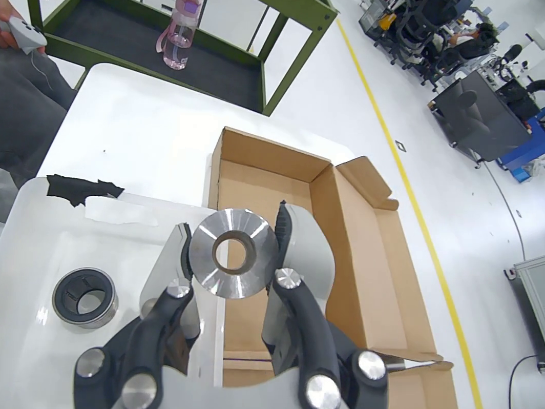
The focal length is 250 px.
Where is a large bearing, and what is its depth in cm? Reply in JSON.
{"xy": [85, 299], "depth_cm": 28.0}
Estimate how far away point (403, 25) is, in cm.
329.1
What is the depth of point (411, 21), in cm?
325.6
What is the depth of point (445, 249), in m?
1.807
